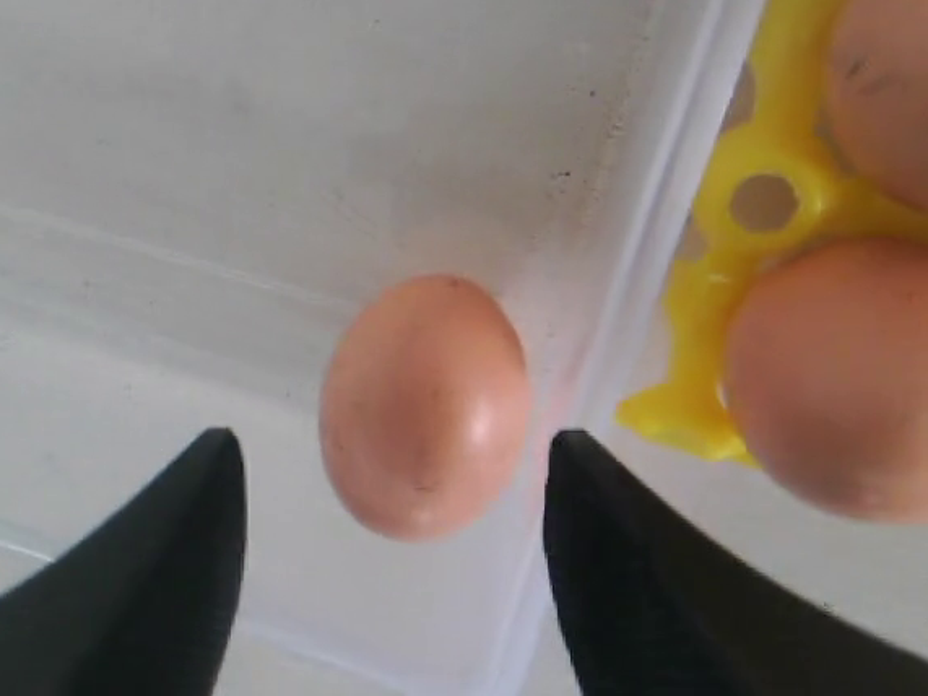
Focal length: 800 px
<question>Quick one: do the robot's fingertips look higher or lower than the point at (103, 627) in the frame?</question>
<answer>higher</answer>
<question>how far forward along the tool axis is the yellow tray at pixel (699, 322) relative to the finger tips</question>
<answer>2.2 cm</answer>
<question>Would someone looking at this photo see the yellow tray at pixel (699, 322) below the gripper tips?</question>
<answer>no</answer>
